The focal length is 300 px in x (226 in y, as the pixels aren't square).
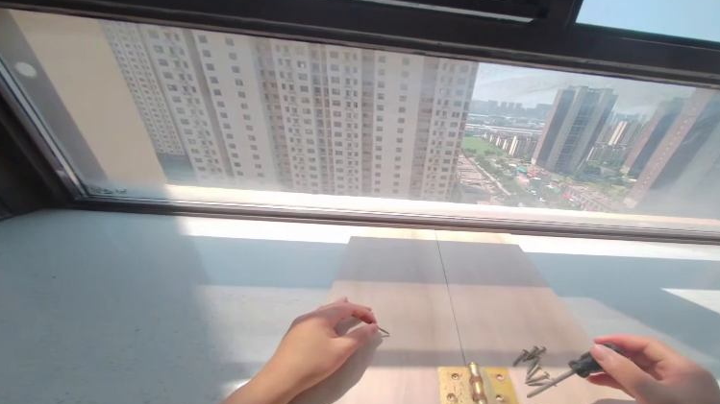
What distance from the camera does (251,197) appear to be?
2.753 feet

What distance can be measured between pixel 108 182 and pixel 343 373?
78.5 cm

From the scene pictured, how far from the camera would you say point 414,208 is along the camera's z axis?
0.82 m

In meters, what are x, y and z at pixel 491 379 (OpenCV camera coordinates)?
(0.126, 0.234, 0.248)

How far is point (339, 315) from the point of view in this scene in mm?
303

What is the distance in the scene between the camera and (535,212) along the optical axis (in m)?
0.81

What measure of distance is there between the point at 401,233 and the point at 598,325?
388 mm

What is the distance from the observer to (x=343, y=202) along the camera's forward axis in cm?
84.0

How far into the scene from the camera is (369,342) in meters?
0.30

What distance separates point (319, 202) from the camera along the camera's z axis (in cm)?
82.2

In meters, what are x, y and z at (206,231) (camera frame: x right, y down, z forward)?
(-0.284, 0.080, 0.647)

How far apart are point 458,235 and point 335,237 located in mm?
244

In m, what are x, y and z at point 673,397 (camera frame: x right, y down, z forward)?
(0.212, 0.177, 0.140)

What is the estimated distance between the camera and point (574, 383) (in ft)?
0.76

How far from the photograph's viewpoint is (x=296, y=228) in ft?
2.16
